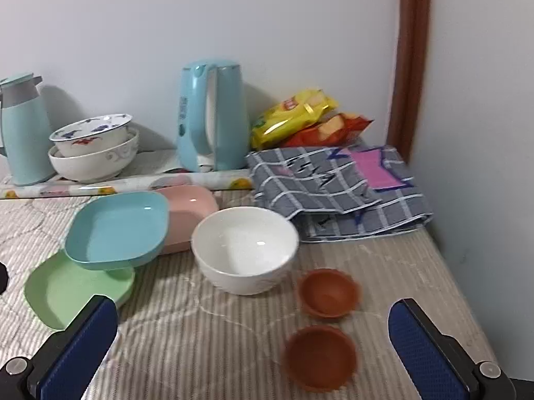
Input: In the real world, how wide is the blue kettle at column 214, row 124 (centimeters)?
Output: Roughly 12 cm.
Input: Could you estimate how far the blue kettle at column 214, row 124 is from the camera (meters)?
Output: The camera is 0.53 m from the blue kettle at column 214, row 124.
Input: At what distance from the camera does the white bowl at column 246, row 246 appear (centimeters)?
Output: It's 41 cm away.
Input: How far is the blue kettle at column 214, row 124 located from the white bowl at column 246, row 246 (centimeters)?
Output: Straight line: 24 cm.
